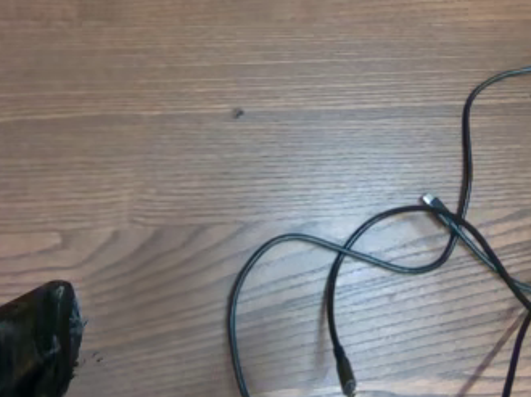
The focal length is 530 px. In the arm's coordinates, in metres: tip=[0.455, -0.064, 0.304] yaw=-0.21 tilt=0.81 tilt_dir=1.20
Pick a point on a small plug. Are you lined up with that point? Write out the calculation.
Small plug: pixel (348, 383)
Going straight down, the gripper lands at: (269, 313)
Offset right in the image ≈ 0.059 m
Offset up in the image ≈ -0.048 m
Image right, in the arm's axes = (cos(yaw), sin(yaw)) = (cos(-0.21), sin(-0.21)) = (0.978, -0.208)
Image up, in the arm's axes = (-sin(yaw), cos(yaw)) = (0.208, 0.978)
Move = offset right × image right + offset up × image up = 0.059 × (0.978, -0.208) + (-0.048) × (0.208, 0.978) = (0.048, -0.059) m
New position = tip + move = (0.455, -0.064) + (0.048, -0.059) = (0.503, -0.123) m
Distance to move = √(0.048² + (-0.059)²) = 0.076 m
Lined up (within 0.02 m)? 0.076 ≥ 0.02, so no
